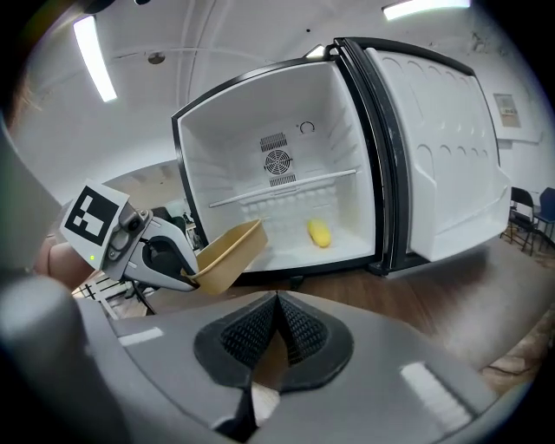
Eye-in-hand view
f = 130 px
1. camera to the fridge at pixel x=286, y=174 distance pls
In metres, please. No need to be exact.
Roughly 0.44 m.
2. depth check: the surface at x=233, y=192 vs the surface at x=181, y=120, which is farther
It's the surface at x=233, y=192.
3. Distance, the fridge at pixel x=286, y=174 to the surface at x=181, y=120 (metres)? No need to be exact.
That's roughly 0.35 m.
4. how far away is the surface at x=309, y=218 from the camera in this shot
In metres, please. No need to be exact.
0.47 m or so.
5. The surface at x=233, y=192 to the surface at x=283, y=119, how far (metres)? No need to be exact.
Around 0.31 m, point to point.
6. Checking: how far is the surface at x=309, y=218 from the surface at x=345, y=140 (metres)? No need to be exact.
My estimate is 0.28 m.
